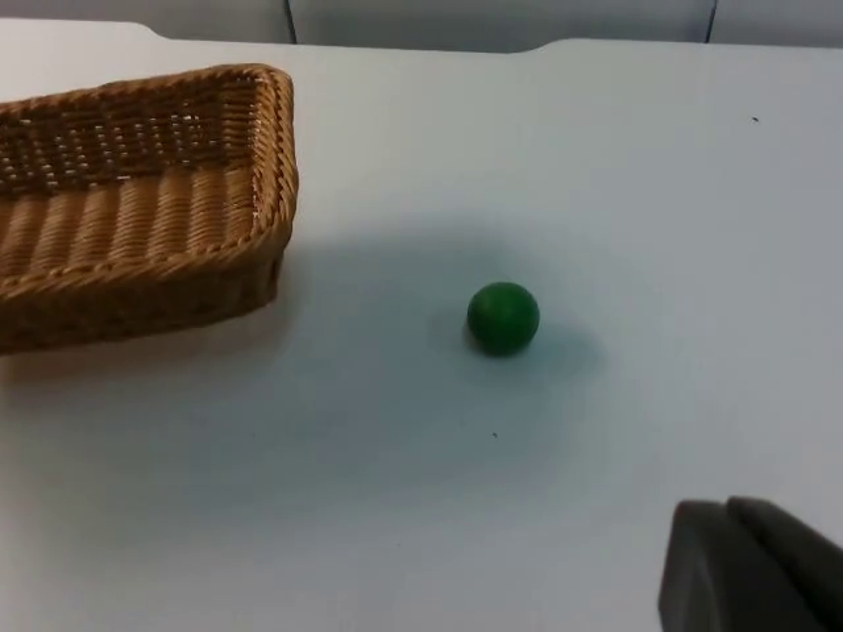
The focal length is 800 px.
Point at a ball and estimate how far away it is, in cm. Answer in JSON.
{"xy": [502, 310], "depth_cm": 47.8}
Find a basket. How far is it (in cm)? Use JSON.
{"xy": [148, 190], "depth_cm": 57.1}
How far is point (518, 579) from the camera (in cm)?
40.6
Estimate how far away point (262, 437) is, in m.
0.472
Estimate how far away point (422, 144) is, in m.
0.654
